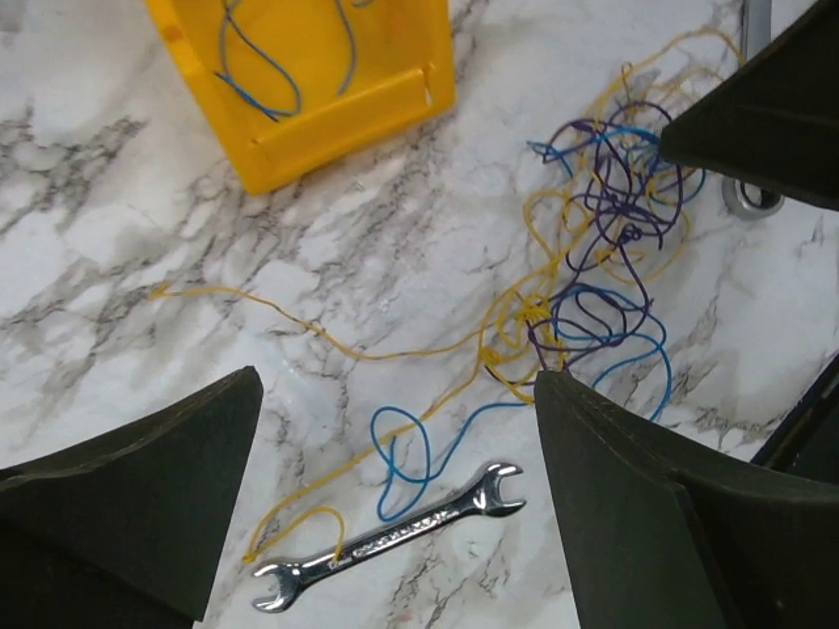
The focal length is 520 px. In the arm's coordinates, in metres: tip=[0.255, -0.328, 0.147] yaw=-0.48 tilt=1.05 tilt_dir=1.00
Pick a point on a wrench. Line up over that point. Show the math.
Wrench: pixel (481, 498)
Where the gripper would land: (376, 395)
Gap right in the picture: about 0.058 m
Gap up in the picture: about -0.055 m
Picture right, in the arm's axes = (cos(yaw), sin(yaw)) = (cos(-0.48), sin(-0.48)) = (0.887, -0.462)
Picture up, in the arm's axes = (-sin(yaw), cos(yaw)) = (0.462, 0.887)
Move = gap right * picture right + gap up * picture up = 0.058 * (0.887, -0.462) + (-0.055) * (0.462, 0.887) = (0.026, -0.076) m
New position = tip + move = (0.255, -0.328) + (0.026, -0.076) = (0.281, -0.404) m
Distance to move = sqrt(0.026^2 + (-0.076)^2) = 0.080 m
Lined up before the move (within 0.02 m)? 0.080 >= 0.02, so no
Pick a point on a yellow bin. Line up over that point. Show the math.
Yellow bin: pixel (403, 77)
Where the gripper would land: (376, 395)
Gap right in the picture: about 0.008 m
Gap up in the picture: about 0.153 m
Picture right, in the arm's axes = (cos(yaw), sin(yaw)) = (cos(-0.48), sin(-0.48)) = (0.887, -0.462)
Picture up, in the arm's axes = (-sin(yaw), cos(yaw)) = (0.462, 0.887)
Move = gap right * picture right + gap up * picture up = 0.008 * (0.887, -0.462) + 0.153 * (0.462, 0.887) = (0.078, 0.132) m
New position = tip + move = (0.255, -0.328) + (0.078, 0.132) = (0.333, -0.196) m
Distance to move = sqrt(0.078^2 + 0.132^2) = 0.153 m
Lined up before the move (within 0.02 m)? 0.153 >= 0.02, so no
